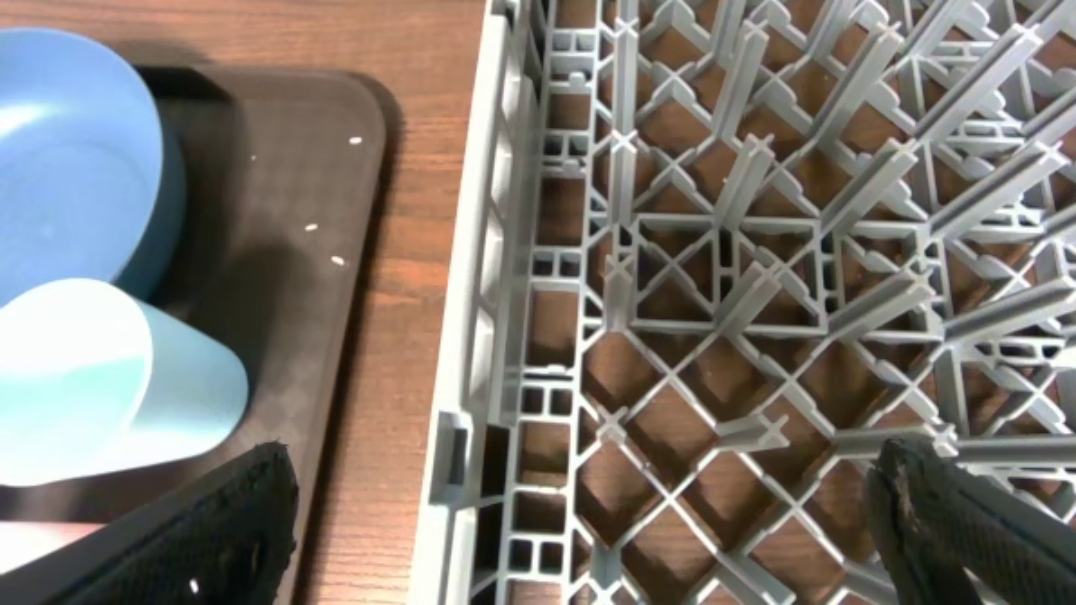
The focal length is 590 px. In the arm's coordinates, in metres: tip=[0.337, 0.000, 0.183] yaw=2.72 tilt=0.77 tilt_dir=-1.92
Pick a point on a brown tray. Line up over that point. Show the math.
Brown tray: at (271, 125)
Going straight down, the gripper lands at: (600, 488)
Error right in the picture ≈ -0.191 m
Error up in the picture ≈ 0.198 m
Picture right, in the arm's axes = (cos(yaw), sin(yaw)) = (cos(2.72), sin(2.72)) = (-0.912, 0.409)
Picture up, in the arm's axes = (-sin(yaw), cos(yaw)) = (-0.409, -0.912)
Move = error right × picture right + error up × picture up = -0.191 × (-0.912, 0.409) + 0.198 × (-0.409, -0.912) = (0.093, -0.259) m
Target = tip + move = (0.337, 0.000) + (0.093, -0.259) = (0.430, -0.259) m
Length of the move = √(0.093² + (-0.259)²) = 0.275 m
Lined up to begin with (within 0.02 m)? 0.275 ≥ 0.02, so no
